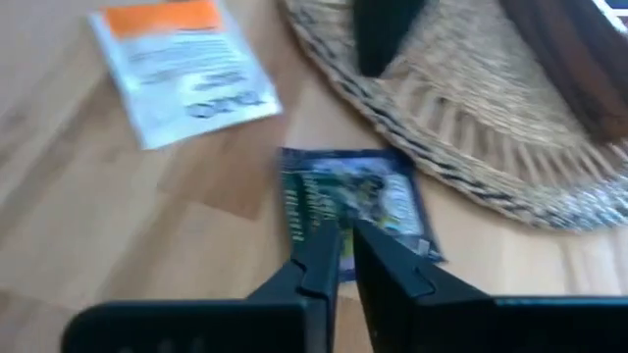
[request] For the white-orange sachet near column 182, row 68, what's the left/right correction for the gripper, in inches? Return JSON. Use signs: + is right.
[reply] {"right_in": -3.0}
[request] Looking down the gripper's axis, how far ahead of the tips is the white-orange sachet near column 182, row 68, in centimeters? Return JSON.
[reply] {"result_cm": 6.6}
